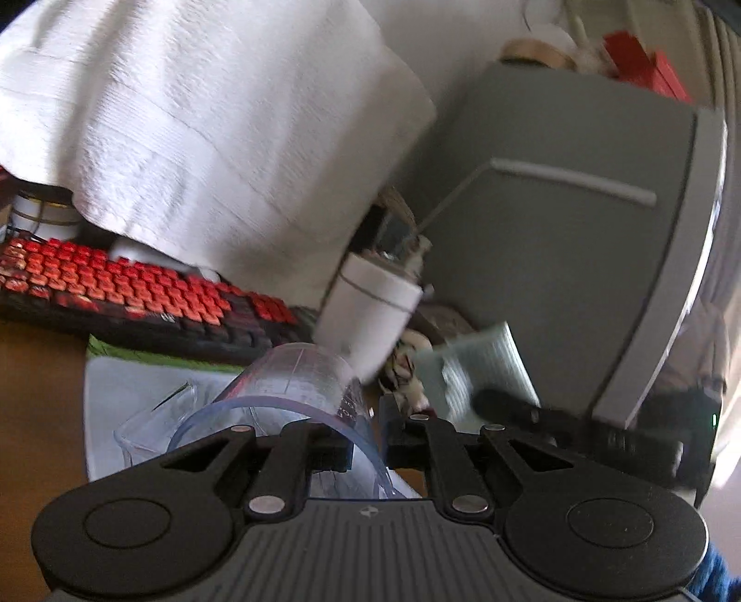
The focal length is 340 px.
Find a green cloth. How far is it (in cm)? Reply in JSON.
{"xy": [96, 348], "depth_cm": 19.2}
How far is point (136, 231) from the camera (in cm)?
27.7
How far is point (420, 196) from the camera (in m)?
0.640
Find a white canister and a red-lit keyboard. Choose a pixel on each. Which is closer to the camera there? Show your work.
White canister: at (371, 302), depth ~ 35.5 cm
Red-lit keyboard: at (173, 310), depth ~ 26.3 cm
Compare the depths: 26.3 < 35.5
Answer: red-lit keyboard
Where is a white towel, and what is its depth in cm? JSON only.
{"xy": [235, 136], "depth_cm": 32.4}
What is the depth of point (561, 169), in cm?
46.1
